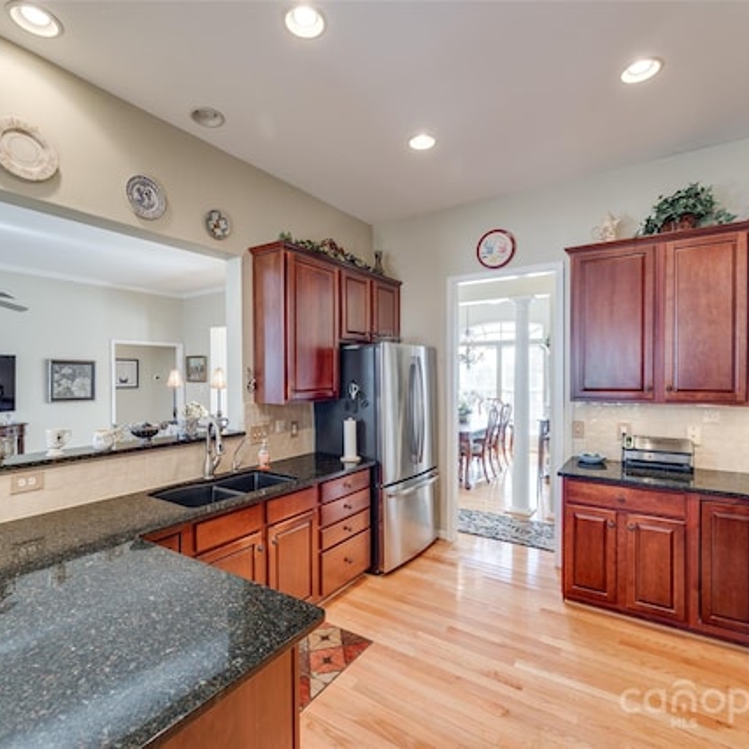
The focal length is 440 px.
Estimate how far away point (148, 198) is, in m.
2.441
